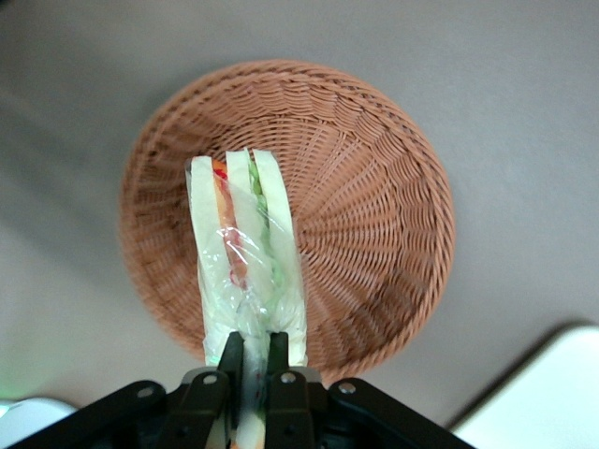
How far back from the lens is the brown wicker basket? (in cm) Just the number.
33.2
